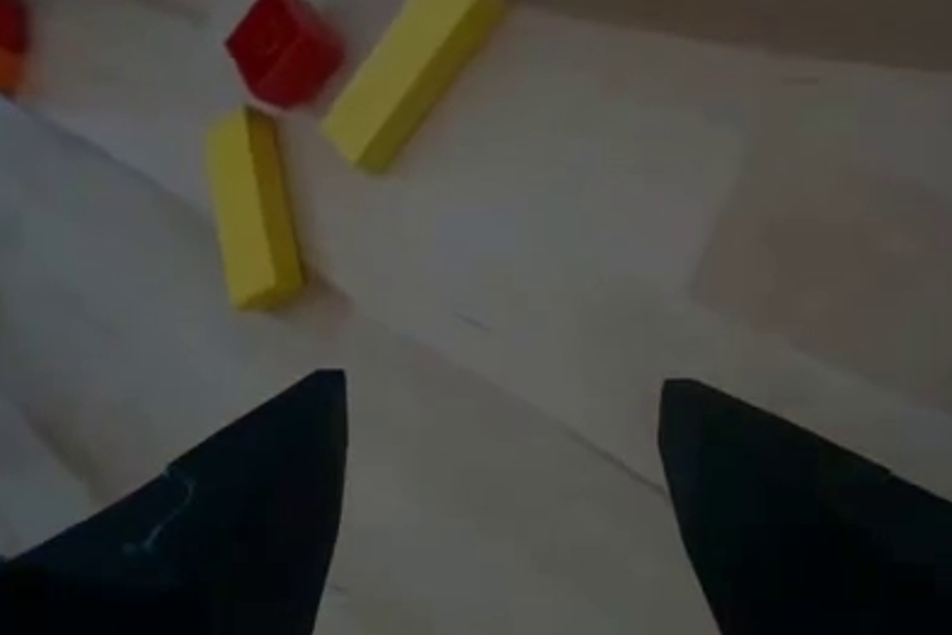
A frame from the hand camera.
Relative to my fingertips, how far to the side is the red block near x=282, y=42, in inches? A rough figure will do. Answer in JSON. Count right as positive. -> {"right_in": -3}
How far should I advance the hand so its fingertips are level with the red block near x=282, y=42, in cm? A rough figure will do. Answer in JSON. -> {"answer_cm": 19}
